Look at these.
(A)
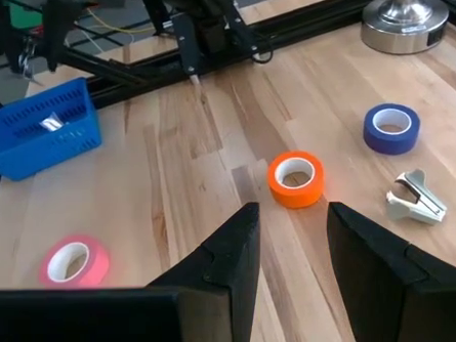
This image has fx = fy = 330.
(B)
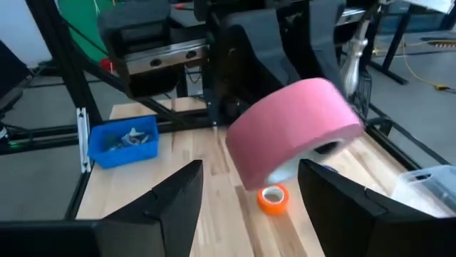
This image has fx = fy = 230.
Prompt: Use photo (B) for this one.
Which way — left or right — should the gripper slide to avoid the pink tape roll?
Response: left

